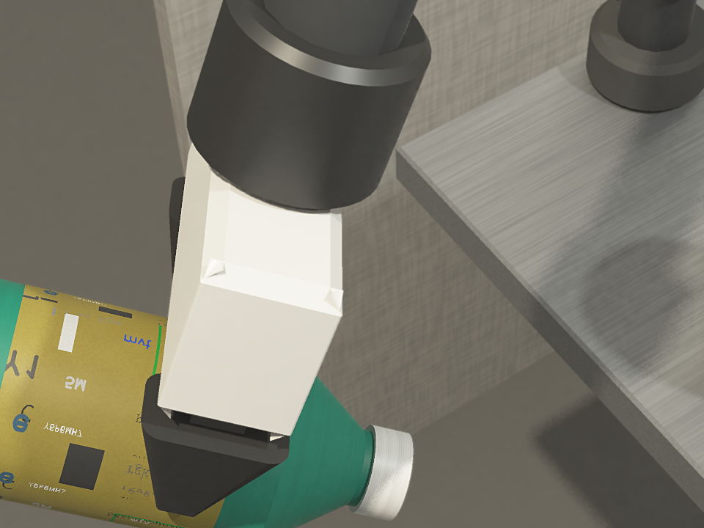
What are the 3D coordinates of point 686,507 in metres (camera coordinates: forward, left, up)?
(1.642, -0.347, -0.252)

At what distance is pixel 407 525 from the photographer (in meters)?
1.639

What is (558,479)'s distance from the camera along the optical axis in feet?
5.469

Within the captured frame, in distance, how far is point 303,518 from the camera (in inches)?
20.19

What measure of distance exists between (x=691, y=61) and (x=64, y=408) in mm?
484

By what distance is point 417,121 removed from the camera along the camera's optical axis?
1323 millimetres

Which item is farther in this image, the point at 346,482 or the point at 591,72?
the point at 591,72

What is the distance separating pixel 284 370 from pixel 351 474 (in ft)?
0.339

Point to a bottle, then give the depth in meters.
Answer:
[97, 437], 0.480 meters

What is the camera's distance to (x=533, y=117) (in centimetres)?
87.5

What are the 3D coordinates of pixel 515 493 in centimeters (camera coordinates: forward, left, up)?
(165.8, -17.2, -24.1)

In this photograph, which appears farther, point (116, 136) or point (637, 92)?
point (116, 136)

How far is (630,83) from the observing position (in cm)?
85.8

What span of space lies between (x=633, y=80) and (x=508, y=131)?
7.3cm

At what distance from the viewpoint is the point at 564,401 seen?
172.6cm

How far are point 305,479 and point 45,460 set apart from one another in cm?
8.1

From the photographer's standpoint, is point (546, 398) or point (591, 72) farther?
point (546, 398)

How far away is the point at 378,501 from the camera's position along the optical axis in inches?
20.50
